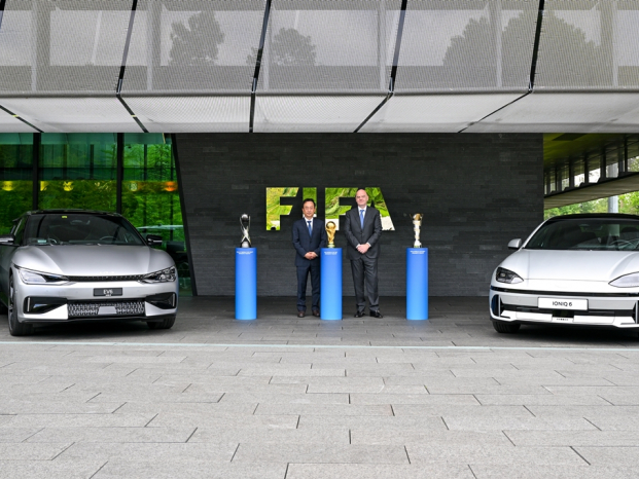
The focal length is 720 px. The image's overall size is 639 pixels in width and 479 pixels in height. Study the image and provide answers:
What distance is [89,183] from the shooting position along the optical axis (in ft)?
50.4

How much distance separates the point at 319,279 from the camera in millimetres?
11612

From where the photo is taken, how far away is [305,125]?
12.1 m

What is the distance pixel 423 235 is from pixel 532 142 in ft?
10.2

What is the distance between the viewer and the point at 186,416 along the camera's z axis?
4.84 metres

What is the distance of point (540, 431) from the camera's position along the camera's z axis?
444 centimetres

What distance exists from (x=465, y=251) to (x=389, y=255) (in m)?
1.63

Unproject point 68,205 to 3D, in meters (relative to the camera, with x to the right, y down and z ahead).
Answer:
(-5.35, -0.74, 15.45)

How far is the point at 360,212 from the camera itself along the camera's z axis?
11.2 metres

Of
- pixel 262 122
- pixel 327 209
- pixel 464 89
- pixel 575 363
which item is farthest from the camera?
pixel 327 209

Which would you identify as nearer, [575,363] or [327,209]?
[575,363]

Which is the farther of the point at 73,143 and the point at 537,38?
the point at 73,143

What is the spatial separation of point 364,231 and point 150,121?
13.1 ft

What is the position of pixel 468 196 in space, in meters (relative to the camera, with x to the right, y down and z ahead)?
(3.19, -0.91, 15.28)

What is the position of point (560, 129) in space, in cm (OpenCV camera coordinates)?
(421, -193, 1246)

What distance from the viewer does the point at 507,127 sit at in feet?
41.1

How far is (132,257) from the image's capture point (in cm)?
914

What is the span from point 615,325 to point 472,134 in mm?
7975

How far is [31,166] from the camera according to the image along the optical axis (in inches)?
609

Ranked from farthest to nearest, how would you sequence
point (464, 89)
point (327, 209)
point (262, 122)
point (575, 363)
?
point (327, 209), point (262, 122), point (464, 89), point (575, 363)

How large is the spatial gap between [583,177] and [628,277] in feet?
69.9

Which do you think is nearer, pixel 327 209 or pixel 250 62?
pixel 250 62

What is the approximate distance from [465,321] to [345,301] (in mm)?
3872
